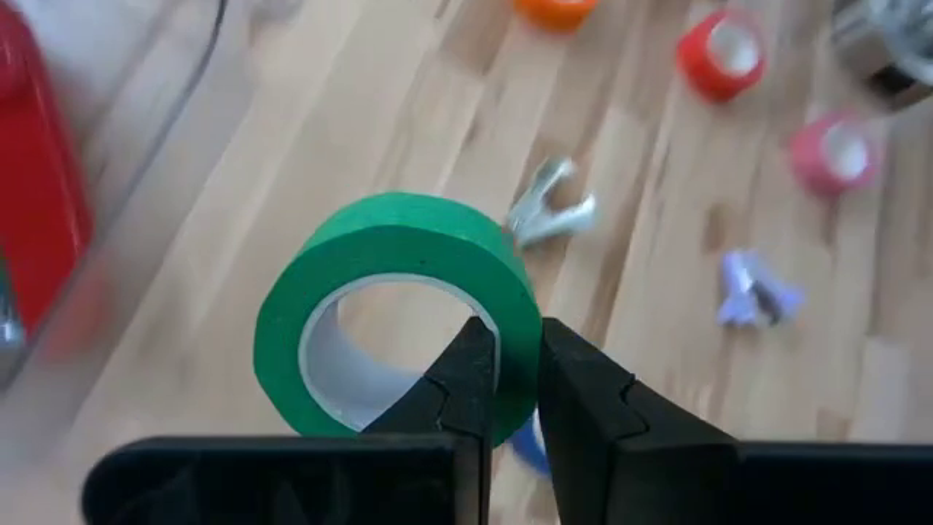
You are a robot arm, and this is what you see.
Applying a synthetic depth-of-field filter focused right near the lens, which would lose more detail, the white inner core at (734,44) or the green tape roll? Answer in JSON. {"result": "the white inner core"}
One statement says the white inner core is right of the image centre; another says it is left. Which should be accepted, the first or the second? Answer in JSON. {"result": "the first"}
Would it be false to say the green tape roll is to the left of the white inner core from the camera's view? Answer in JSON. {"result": "no"}
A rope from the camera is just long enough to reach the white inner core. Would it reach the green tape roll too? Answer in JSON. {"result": "yes"}
